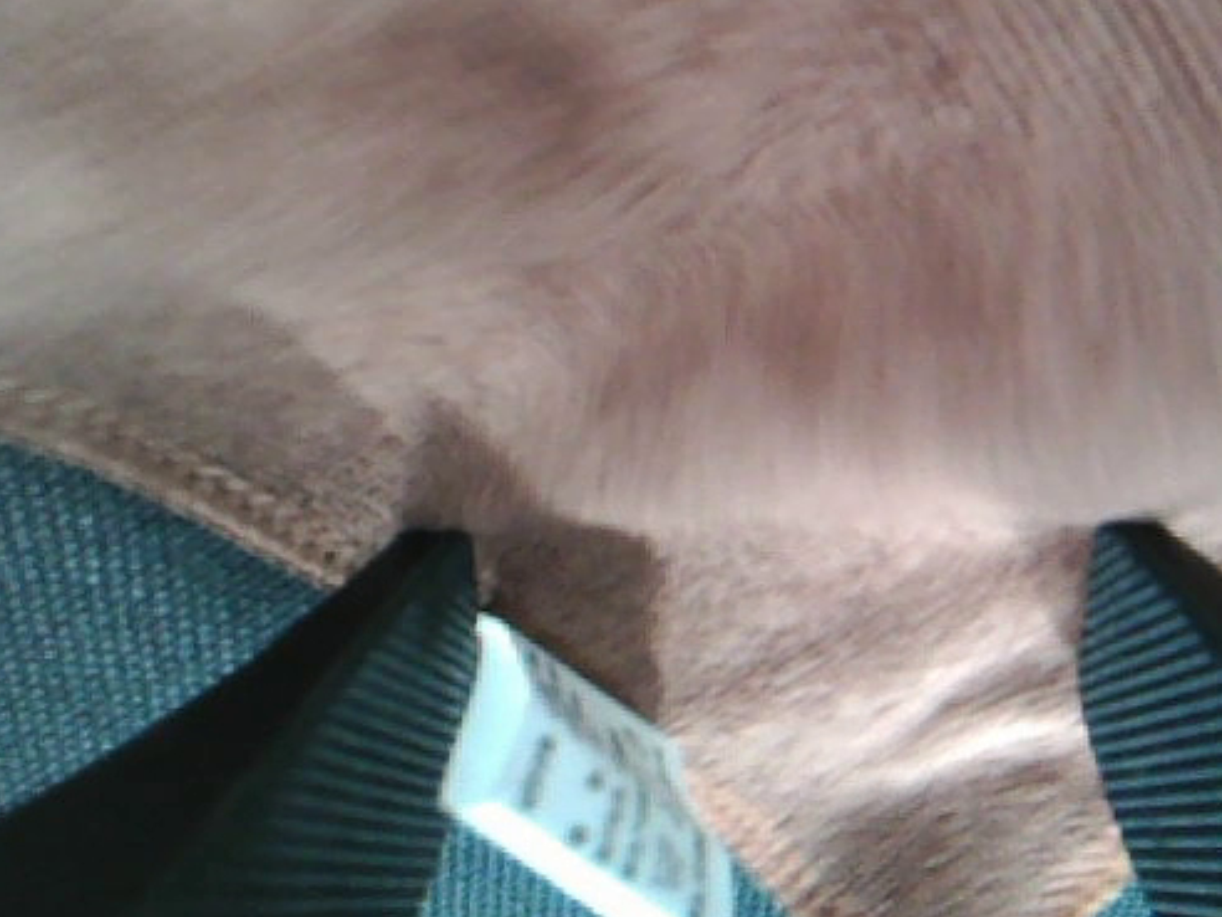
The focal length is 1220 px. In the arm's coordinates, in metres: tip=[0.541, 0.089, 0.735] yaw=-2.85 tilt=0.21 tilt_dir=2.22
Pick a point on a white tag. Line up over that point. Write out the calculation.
White tag: at (582, 793)
Going straight down, the gripper lands at: (771, 592)
Gap right in the image ≈ -0.018 m
Gap up in the image ≈ -0.007 m
Image right, in the arm's axes = (cos(yaw), sin(yaw)) = (cos(-2.85), sin(-2.85)) = (-0.958, -0.287)
Image up, in the arm's axes = (-sin(yaw), cos(yaw)) = (0.287, -0.958)
Move = gap right × image right + gap up × image up = -0.018 × (-0.958, -0.287) + (-0.007) × (0.287, -0.958) = (0.015, 0.012) m
Target = tip + move = (0.541, 0.089) + (0.015, 0.012) = (0.556, 0.101) m
Distance to move = √(0.015² + 0.012²) = 0.019 m
Lined up before the move (within 0.02 m)? 0.019 < 0.02, so yes
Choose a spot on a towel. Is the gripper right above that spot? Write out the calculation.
Towel: at (808, 200)
Going straight down, the gripper lands at: (771, 592)
Gap right in the image ≈ 0.002 m
Gap up in the image ≈ 0.043 m
Image right, in the arm's axes = (cos(yaw), sin(yaw)) = (cos(-2.85), sin(-2.85)) = (-0.958, -0.287)
Image up, in the arm's axes = (-sin(yaw), cos(yaw)) = (0.287, -0.958)
Move = gap right × image right + gap up × image up = 0.002 × (-0.958, -0.287) + 0.043 × (0.287, -0.958) = (0.010, -0.042) m
Target = tip + move = (0.541, 0.089) + (0.010, -0.042) = (0.551, 0.047) m
Distance to move = √(0.010² + (-0.042)²) = 0.043 m
Lined up (within 0.02 m)? 0.043 ≥ 0.02, so no
